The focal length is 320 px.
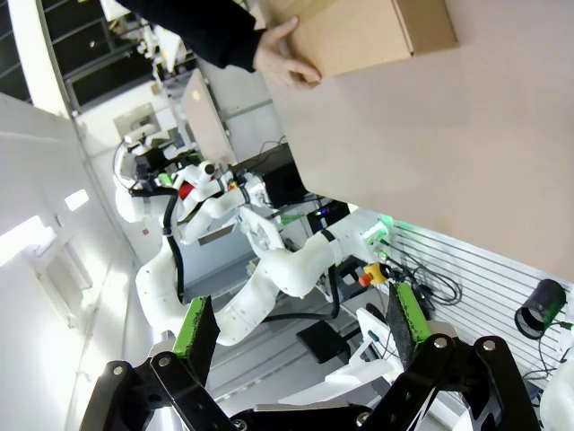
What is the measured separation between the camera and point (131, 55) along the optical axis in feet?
14.53

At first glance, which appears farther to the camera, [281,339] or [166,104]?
[166,104]

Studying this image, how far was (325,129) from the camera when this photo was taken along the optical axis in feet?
2.65

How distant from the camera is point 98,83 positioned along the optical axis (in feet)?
14.25

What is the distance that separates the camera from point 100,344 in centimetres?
270.5

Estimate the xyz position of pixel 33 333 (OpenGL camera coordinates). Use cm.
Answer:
(-180.9, -79.0, -173.5)

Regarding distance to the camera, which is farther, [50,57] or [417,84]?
[50,57]

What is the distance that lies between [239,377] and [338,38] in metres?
4.04

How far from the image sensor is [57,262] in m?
2.61

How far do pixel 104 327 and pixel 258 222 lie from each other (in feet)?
7.23

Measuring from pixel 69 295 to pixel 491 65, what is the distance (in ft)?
10.95

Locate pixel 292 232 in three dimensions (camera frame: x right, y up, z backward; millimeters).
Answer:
(61, -110, -3799)

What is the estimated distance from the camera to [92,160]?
4782 millimetres

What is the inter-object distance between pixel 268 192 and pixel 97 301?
2506 millimetres

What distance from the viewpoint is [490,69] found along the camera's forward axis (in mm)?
334

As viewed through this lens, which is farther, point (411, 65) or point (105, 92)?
point (105, 92)

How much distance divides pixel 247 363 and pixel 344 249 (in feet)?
11.48

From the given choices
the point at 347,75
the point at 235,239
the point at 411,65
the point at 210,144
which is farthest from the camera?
the point at 235,239

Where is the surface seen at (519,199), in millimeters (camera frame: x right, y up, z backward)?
(332, 33, -386)

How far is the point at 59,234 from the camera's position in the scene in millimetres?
2884

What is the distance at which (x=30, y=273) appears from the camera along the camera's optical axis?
2040mm

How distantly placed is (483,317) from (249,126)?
3.03 metres

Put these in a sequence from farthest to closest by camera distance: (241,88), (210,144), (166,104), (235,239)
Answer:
(235,239) > (166,104) > (241,88) > (210,144)
